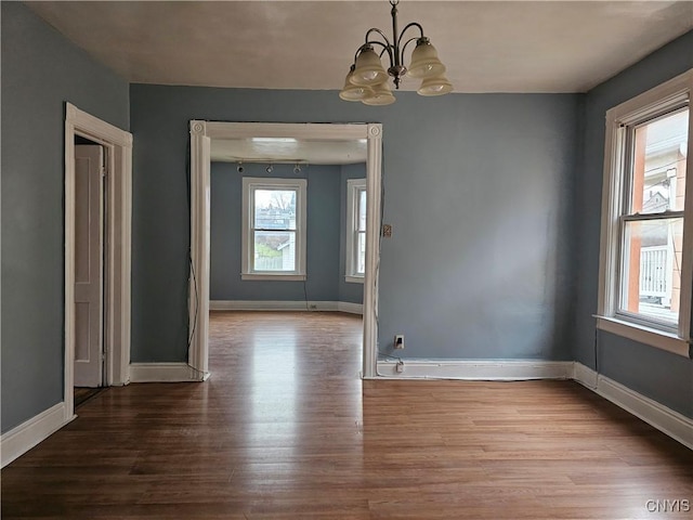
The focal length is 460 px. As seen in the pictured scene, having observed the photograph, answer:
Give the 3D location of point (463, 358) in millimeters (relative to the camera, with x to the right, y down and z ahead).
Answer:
(1057, 882, 4129)

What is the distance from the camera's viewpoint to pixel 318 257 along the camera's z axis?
26.6ft

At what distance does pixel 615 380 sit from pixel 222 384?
125 inches

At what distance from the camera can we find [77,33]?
9.62 ft

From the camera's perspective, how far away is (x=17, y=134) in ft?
8.42

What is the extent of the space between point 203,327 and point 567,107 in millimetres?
3749

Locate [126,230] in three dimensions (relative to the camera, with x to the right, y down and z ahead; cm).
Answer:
(-184, -25, 383)

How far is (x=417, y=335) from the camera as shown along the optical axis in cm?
411

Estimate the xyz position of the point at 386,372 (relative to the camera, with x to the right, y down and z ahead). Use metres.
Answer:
(0.35, 1.00, 4.08)

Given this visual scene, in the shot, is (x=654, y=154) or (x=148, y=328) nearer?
(x=654, y=154)

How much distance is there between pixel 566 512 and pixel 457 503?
19.4 inches

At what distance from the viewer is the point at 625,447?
2.77 meters

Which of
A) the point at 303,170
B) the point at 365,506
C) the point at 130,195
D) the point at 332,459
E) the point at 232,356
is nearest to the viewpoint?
the point at 365,506

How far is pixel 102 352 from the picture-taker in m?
3.82

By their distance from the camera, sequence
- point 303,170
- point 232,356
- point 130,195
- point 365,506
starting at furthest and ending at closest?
point 303,170, point 232,356, point 130,195, point 365,506

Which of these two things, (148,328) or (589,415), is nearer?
(589,415)

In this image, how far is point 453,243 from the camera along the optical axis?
4.09m

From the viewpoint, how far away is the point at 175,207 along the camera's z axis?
396 cm

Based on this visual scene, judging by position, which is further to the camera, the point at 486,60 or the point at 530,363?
the point at 530,363

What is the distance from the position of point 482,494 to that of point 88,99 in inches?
140

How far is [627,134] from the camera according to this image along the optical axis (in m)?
3.53

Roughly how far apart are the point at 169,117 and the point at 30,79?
1304 mm

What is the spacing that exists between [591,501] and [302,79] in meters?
3.41
